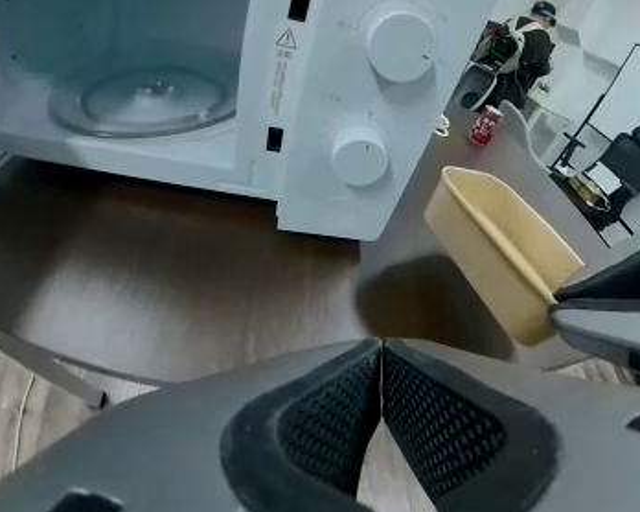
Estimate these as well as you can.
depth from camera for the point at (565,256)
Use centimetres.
about 19.7 cm

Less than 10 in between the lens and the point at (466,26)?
yes

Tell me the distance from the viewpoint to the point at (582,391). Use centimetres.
about 4.7 cm

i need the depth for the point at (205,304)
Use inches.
about 8.3 in

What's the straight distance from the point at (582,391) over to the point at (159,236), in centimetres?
about 27.8 cm

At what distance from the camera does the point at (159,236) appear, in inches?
about 9.2 in

